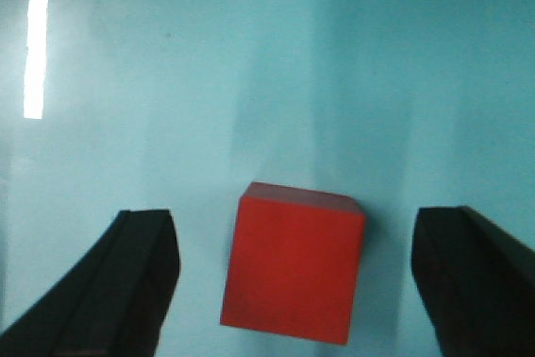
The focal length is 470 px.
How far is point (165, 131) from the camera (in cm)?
17.6
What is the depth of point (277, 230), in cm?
14.2
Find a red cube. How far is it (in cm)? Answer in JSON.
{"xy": [294, 268], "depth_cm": 14.1}
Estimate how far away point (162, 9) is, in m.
0.175
